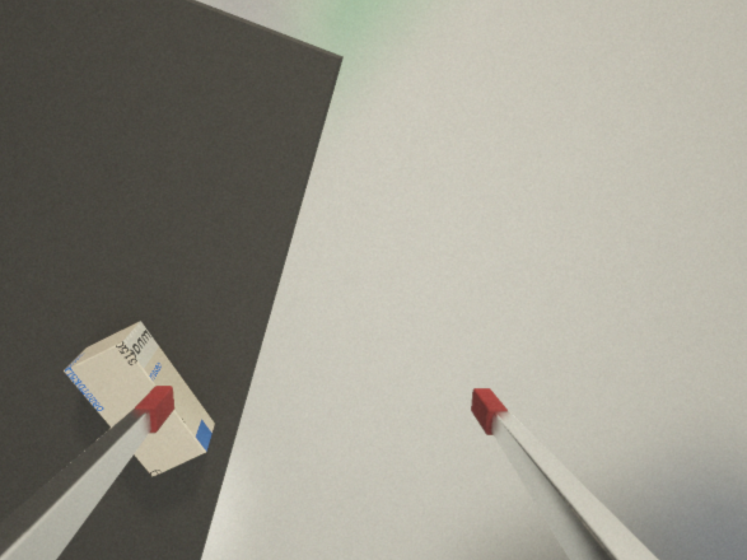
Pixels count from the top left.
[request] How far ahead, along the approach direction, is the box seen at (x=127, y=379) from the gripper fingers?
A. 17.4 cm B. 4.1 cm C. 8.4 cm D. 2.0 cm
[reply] C
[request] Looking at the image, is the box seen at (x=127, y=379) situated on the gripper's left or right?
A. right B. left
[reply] B
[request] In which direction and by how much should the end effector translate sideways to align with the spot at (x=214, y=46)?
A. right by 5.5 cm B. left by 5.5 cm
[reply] B
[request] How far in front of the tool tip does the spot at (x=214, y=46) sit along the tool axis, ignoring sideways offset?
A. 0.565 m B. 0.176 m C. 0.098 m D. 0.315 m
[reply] C
